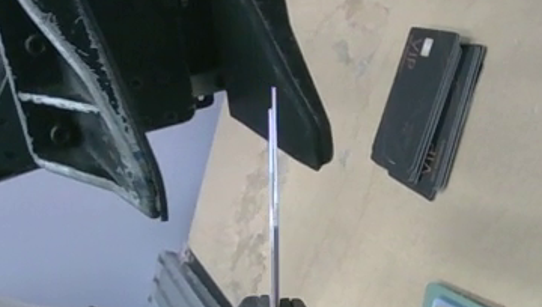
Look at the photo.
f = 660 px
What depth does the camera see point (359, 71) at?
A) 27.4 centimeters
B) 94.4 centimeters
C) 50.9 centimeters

C)

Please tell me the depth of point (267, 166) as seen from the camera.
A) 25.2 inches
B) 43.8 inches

A)

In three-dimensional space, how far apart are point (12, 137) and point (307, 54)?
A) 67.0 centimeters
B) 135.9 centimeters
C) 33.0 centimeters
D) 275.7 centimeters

C)

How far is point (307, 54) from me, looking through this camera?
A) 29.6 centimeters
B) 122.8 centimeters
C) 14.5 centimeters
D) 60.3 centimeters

D)

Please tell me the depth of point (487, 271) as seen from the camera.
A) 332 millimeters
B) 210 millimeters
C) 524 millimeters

A)

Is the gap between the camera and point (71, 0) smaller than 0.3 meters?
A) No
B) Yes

B)

